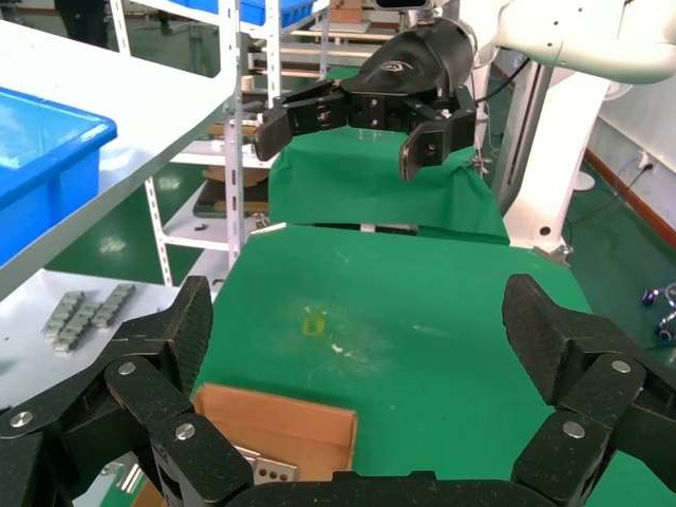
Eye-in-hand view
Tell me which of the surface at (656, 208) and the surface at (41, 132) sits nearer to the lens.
the surface at (41, 132)
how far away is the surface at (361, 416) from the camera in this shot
21.7 in
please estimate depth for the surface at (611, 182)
128.1 in
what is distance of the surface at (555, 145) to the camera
68.2 in
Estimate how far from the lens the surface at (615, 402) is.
3.7 in
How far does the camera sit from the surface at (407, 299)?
29.3 in
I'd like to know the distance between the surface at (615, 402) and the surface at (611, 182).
145.5 in
